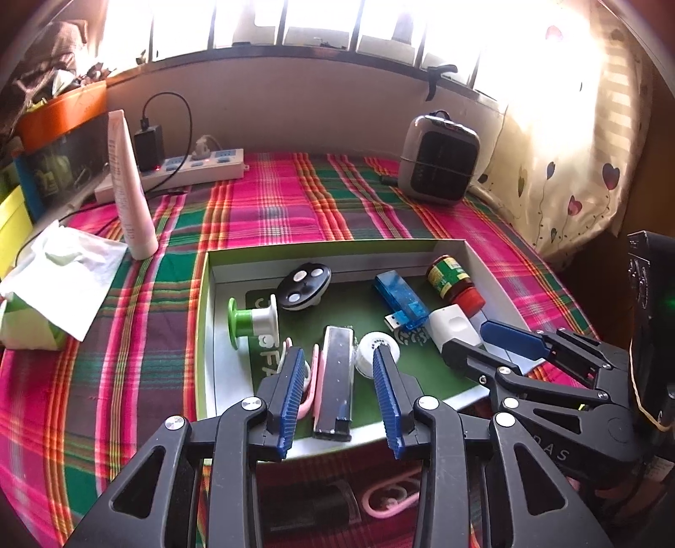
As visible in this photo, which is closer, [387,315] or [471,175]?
[387,315]

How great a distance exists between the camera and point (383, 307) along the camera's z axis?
211mm

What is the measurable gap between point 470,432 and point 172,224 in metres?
0.315

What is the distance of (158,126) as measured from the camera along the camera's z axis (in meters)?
0.268

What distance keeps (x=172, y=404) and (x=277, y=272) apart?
5.10 inches

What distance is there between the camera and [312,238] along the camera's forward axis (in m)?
0.261

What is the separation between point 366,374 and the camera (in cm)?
16.2

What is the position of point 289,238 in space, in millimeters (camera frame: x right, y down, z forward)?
(-48, -49, 255)

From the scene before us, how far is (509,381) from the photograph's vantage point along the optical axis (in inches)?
3.93

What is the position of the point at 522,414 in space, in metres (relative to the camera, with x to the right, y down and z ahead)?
(0.074, 0.051, 0.075)

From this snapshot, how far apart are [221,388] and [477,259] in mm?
243

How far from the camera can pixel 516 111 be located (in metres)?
0.383

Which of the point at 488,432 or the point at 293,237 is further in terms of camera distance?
the point at 293,237

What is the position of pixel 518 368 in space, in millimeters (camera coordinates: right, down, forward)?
(98, 44, 110)

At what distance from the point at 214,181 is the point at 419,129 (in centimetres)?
30.2

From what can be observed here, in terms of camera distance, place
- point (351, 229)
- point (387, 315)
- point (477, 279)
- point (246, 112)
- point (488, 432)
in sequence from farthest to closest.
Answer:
point (246, 112) → point (351, 229) → point (477, 279) → point (387, 315) → point (488, 432)

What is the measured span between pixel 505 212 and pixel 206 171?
555 mm

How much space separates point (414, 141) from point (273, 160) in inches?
9.35

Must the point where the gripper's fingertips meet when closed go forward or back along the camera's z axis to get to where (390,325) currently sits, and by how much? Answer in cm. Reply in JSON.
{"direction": "forward", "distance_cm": 6.0}

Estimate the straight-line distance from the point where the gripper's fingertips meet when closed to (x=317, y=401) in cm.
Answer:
3.6

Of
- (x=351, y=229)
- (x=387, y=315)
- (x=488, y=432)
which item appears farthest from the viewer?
(x=351, y=229)

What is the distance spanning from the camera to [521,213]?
0.471 m

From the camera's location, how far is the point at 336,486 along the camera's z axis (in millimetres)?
109

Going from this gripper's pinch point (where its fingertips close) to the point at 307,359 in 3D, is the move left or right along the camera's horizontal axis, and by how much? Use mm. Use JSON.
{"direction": "left", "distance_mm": 20}

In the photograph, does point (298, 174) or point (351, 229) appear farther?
point (298, 174)

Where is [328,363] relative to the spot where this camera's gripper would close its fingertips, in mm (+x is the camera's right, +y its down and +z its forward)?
(-5, 13, 28)

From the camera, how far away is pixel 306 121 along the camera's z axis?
431mm
